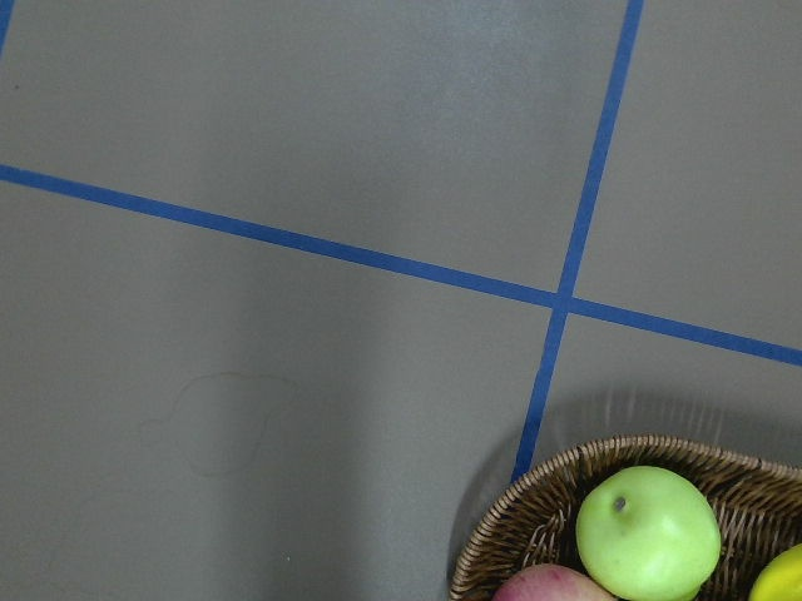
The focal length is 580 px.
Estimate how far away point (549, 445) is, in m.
0.378
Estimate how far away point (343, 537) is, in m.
0.378
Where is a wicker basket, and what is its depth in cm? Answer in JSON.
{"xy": [753, 493], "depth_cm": 35.6}
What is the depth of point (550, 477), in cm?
35.0
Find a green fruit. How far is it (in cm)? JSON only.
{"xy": [647, 526], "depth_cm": 32.0}
